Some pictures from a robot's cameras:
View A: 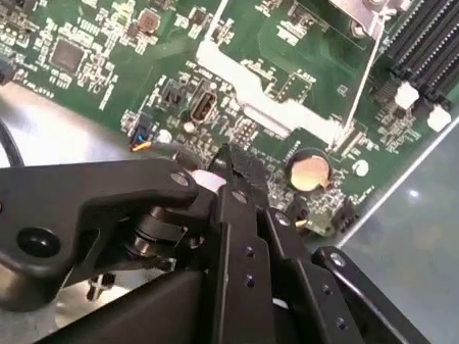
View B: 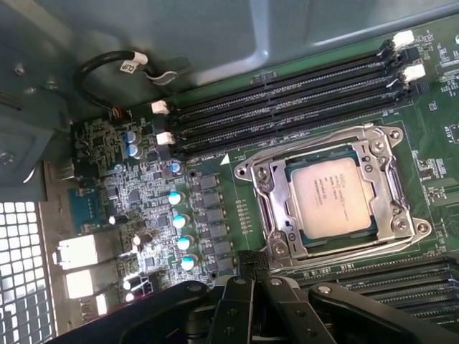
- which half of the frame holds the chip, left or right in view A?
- left
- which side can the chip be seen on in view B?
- right
